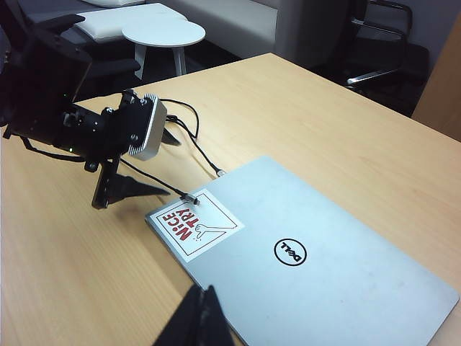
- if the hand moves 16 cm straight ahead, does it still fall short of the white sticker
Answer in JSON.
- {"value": true}
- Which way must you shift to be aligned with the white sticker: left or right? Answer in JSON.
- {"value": "left"}
